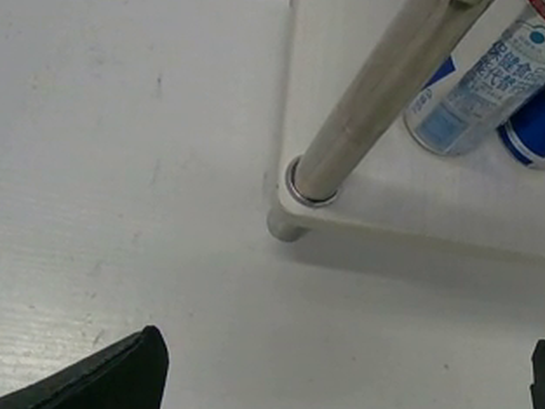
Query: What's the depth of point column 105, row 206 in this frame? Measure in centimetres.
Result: About 40.2 cm.
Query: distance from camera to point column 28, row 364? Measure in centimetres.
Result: About 36.5 cm.
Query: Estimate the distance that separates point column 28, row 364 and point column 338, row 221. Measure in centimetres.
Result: About 17.6 cm.
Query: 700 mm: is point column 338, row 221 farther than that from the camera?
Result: No.
